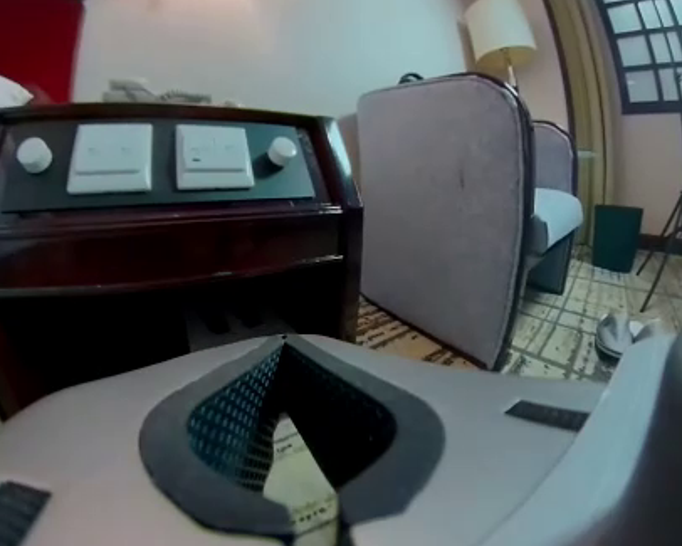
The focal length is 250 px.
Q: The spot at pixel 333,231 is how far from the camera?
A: roughly 0.342 metres
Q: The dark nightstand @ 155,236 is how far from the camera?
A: roughly 0.212 metres
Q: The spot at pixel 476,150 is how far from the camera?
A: roughly 0.482 metres
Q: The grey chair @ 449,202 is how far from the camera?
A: roughly 0.573 metres
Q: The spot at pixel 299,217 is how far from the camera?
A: roughly 0.303 metres
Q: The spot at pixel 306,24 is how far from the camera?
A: roughly 0.658 metres
